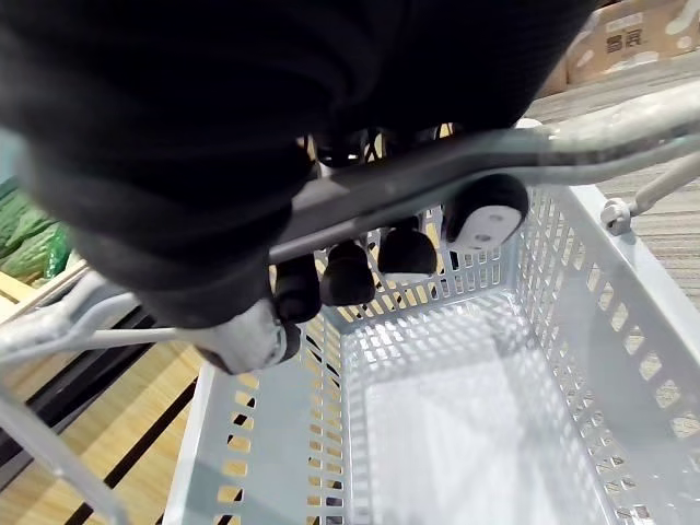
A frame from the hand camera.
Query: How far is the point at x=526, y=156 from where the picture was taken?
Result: Looks like 0.075 metres.
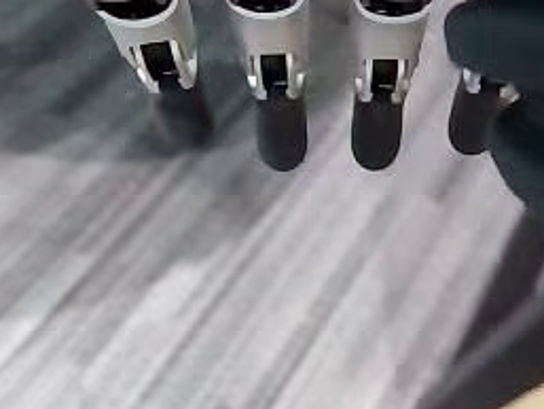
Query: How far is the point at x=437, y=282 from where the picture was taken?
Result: Looks like 0.687 metres.
